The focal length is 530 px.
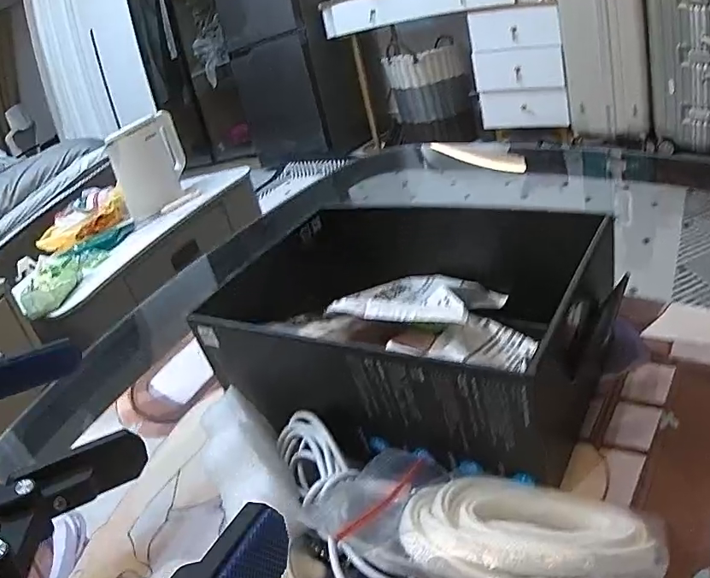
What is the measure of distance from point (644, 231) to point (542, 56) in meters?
1.595

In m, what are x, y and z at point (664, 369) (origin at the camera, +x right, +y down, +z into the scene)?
(0.149, 0.037, 0.221)

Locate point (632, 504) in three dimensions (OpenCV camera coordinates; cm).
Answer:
(10.4, 8.2, 16.8)

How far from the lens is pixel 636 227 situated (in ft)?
1.199

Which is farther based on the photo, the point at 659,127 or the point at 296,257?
the point at 659,127

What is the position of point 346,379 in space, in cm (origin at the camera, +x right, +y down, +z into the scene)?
(-0.4, 3.4, 19.8)

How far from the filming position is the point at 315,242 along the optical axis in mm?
319

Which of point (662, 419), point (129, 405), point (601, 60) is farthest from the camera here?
point (601, 60)

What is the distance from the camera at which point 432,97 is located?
2.014 m

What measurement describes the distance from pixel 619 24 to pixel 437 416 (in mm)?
1765

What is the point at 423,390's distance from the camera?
0.176 metres

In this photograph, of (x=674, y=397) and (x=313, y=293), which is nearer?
(x=674, y=397)

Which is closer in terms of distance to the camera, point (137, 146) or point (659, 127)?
point (137, 146)

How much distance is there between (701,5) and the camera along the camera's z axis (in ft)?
4.009

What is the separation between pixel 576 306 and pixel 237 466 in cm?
14.2

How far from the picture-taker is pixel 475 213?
0.261m

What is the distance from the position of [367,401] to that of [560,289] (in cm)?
12.1

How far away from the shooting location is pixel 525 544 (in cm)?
12.5

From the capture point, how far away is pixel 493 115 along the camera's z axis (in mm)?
1917

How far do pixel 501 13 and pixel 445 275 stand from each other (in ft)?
5.781

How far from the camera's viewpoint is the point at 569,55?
5.257 feet

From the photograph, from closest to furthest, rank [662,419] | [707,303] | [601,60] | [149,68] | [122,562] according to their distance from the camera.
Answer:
[662,419]
[122,562]
[707,303]
[601,60]
[149,68]

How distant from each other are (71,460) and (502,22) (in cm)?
194.1
